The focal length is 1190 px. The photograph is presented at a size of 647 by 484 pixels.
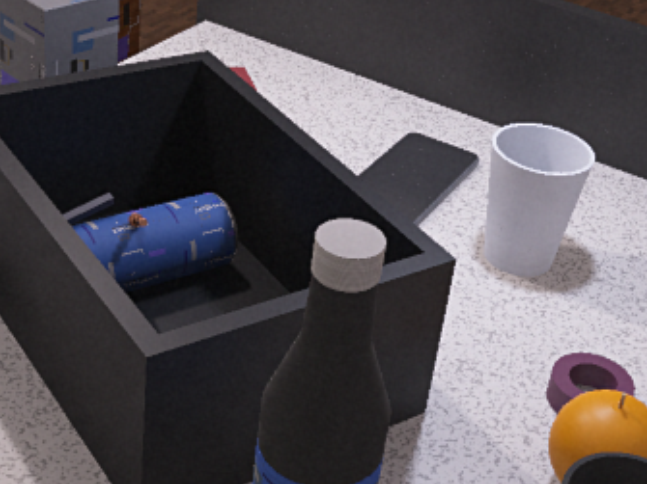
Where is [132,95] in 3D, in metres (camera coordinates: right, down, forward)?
(-0.138, -0.106, 0.862)

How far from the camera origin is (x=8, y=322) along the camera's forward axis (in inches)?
30.94

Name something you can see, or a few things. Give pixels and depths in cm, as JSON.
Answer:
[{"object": "can", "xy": [163, 242], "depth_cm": 80.9}, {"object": "phone", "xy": [420, 174], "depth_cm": 99.8}, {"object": "bottle", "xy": [319, 450], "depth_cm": 53.0}]

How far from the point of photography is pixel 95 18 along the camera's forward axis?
0.869 meters

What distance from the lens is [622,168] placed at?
3.469 feet

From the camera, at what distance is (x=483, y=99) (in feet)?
3.609

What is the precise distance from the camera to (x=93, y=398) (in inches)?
26.70

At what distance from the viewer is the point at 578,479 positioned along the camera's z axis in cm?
59.0

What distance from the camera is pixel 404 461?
2.383 ft

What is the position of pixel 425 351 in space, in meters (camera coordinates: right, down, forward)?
(0.062, 0.067, 0.730)

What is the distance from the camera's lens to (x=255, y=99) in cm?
83.8
